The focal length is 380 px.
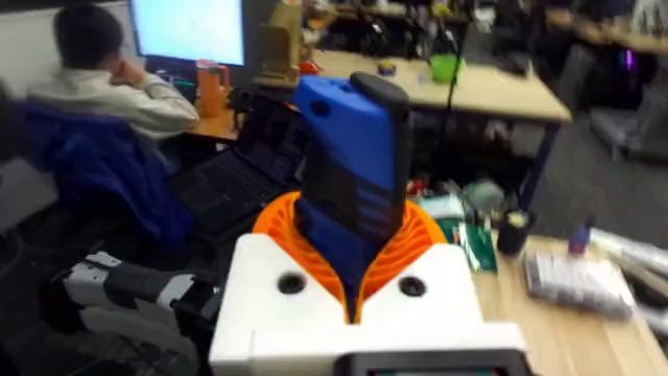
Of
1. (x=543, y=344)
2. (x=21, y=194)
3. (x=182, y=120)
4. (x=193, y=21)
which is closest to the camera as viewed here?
(x=543, y=344)

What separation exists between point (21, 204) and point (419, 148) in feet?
8.128

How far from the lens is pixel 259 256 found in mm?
143

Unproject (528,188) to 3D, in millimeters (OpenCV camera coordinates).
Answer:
(1141, 36, 2293)

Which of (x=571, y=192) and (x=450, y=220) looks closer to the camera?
(x=450, y=220)

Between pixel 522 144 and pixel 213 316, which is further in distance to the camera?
pixel 522 144

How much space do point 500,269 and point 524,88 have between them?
6.553ft

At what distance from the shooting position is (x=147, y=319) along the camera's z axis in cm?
54.1

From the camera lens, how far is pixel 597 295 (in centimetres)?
77.0

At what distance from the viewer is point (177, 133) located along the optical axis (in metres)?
1.602

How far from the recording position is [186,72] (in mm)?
1868

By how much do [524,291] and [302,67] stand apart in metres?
2.033

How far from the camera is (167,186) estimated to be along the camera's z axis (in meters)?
1.132

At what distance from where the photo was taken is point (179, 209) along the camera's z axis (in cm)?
175.7

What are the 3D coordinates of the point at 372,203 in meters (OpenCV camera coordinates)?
(0.014, 0.008, 0.155)

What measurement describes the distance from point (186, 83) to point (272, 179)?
1.059 metres

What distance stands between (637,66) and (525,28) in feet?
6.977

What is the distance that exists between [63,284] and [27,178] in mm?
2102

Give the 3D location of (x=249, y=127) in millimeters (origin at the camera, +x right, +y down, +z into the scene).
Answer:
(-287, -176, 1234)

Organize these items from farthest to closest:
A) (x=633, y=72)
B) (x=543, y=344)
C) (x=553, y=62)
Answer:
(x=553, y=62) > (x=633, y=72) > (x=543, y=344)

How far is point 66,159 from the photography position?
1.393 meters

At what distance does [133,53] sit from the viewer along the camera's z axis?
235.4 cm
